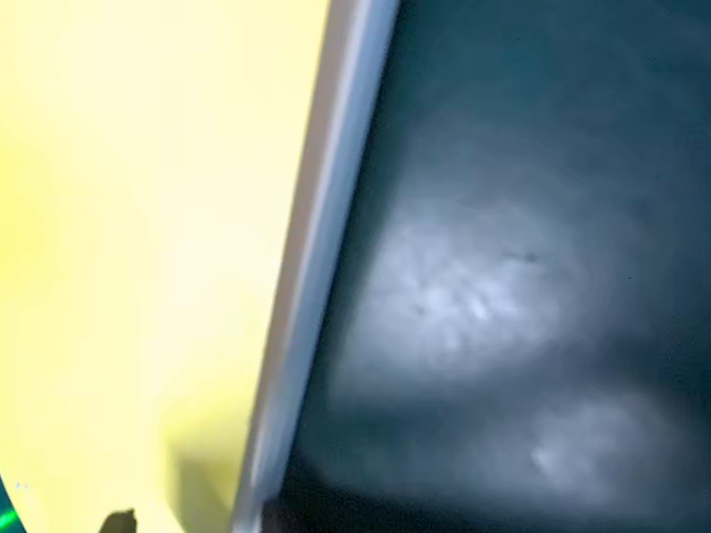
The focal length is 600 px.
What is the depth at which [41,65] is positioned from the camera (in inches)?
3.85

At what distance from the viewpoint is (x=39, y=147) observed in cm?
11.0

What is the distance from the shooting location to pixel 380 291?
7.4 centimetres

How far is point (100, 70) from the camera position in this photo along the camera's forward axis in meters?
0.086

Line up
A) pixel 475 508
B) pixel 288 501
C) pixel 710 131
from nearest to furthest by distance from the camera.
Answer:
pixel 710 131 → pixel 475 508 → pixel 288 501

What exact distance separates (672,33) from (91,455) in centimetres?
13.2

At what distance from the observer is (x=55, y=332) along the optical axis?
0.132 m

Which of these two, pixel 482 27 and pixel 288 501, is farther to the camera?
pixel 288 501

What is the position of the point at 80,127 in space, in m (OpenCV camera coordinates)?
(-0.048, -0.023, 0.095)

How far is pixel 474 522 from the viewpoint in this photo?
2.95 inches

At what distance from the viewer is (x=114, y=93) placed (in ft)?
0.280

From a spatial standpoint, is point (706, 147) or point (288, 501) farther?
point (288, 501)

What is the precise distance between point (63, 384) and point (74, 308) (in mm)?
27

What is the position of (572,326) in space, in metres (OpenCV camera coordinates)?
(0.018, 0.005, 0.062)

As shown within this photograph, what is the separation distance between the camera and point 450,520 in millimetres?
77

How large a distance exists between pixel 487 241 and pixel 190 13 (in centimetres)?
4.3

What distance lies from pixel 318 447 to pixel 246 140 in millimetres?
42

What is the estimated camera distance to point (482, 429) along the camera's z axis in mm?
71

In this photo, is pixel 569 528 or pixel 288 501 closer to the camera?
pixel 569 528

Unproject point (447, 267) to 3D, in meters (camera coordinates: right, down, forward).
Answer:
(0.008, 0.000, 0.068)

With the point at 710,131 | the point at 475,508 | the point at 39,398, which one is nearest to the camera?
the point at 710,131

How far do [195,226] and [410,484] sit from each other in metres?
0.042

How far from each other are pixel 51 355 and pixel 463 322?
0.112m
